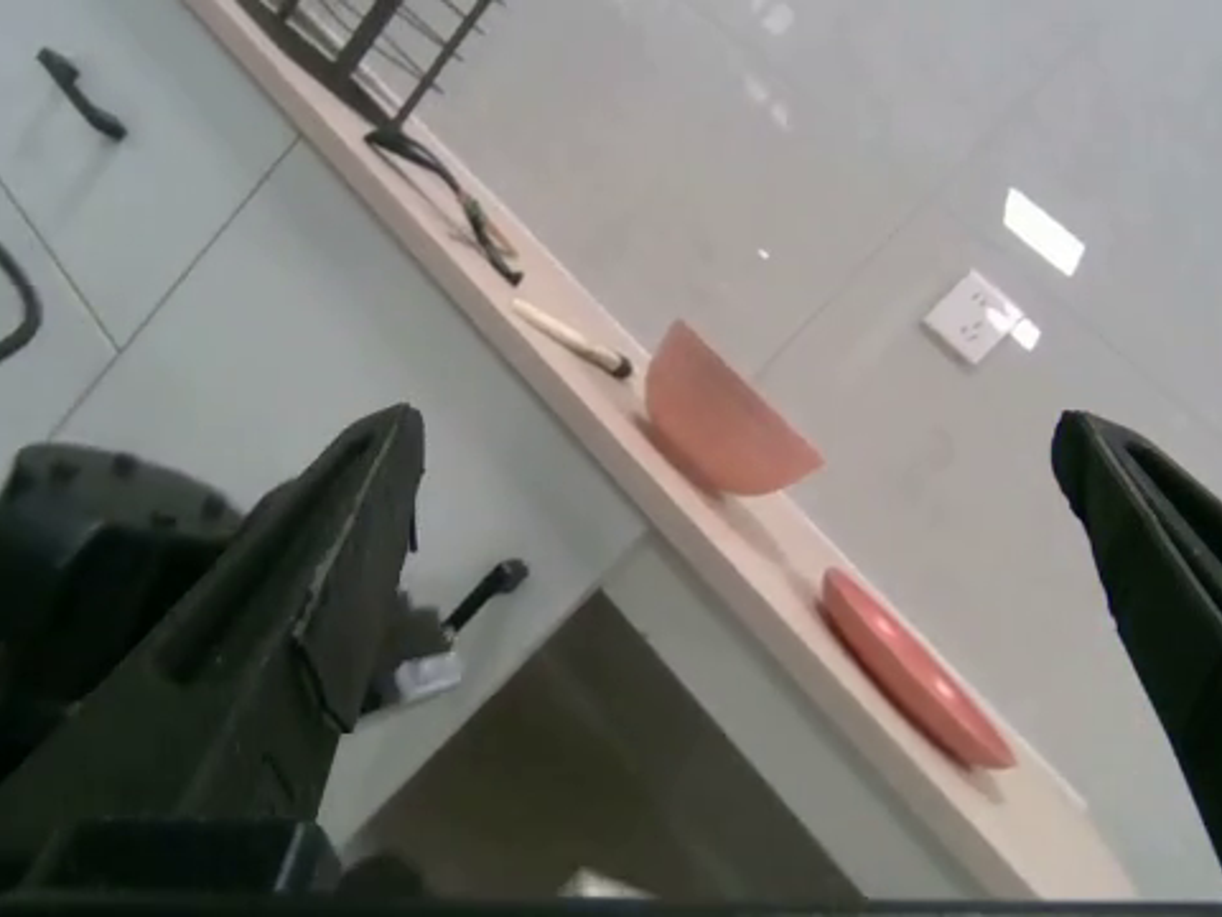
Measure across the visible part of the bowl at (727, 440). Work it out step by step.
Actual size: about 12.2 cm
Edge pixels: (650, 366), (778, 490)
Size in the image = sqrt((778 - 650)^2 + (490 - 366)^2) = 178 px
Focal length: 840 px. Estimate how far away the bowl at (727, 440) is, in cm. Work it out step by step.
Depth = focal length * actual size / size in the image = 840 * 12.2 / 178 = 57.6 cm
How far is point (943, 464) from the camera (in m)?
0.985
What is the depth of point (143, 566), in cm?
20.6
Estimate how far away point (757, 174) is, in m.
1.094
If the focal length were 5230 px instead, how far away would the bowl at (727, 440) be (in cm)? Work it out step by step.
Depth = focal length * actual size / size in the image = 5230 * 12.2 / 178 = 358.5 cm
